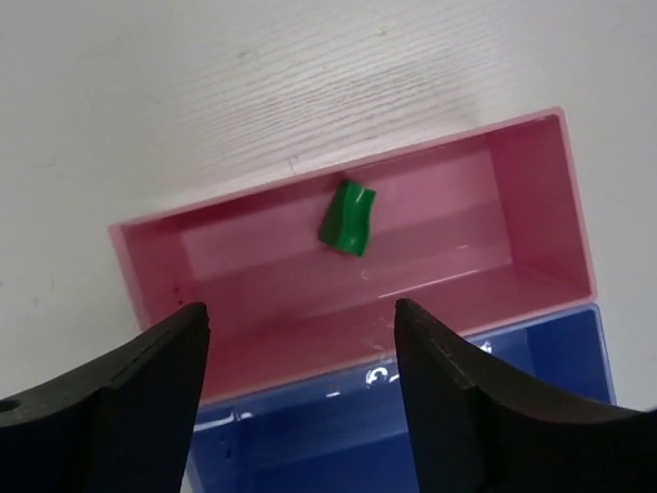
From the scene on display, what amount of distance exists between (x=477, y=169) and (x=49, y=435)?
22.3 centimetres

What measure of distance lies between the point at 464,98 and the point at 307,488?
0.21 m

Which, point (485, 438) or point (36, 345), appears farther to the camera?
point (36, 345)

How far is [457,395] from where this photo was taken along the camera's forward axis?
8.3 centimetres

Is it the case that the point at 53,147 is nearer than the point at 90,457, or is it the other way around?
the point at 90,457

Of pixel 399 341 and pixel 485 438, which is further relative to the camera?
pixel 399 341

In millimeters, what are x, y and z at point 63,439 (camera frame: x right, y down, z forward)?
(-36, 26, 66)

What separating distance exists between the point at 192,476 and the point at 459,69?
8.51 inches

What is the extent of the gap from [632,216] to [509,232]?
0.229 feet

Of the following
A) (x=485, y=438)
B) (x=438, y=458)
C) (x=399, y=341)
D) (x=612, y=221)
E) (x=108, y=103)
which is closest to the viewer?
(x=485, y=438)

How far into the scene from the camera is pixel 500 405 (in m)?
0.07

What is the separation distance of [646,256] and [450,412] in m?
0.23

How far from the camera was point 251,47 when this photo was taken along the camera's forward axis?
0.774 ft

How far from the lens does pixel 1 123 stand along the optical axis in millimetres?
233

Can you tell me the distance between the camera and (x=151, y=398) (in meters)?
0.10

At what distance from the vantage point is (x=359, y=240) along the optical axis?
238 mm

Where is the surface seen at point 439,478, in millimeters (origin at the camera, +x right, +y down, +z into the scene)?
(22, 45, 97)

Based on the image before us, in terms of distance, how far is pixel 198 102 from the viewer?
238 millimetres

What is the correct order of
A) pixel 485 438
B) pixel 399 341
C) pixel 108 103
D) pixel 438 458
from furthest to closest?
1. pixel 108 103
2. pixel 399 341
3. pixel 438 458
4. pixel 485 438

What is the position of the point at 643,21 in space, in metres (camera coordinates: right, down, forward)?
(0.157, -0.112, 0.247)

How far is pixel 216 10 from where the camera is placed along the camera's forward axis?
23.3 centimetres

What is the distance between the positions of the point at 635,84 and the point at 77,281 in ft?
0.98

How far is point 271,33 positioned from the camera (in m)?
0.24
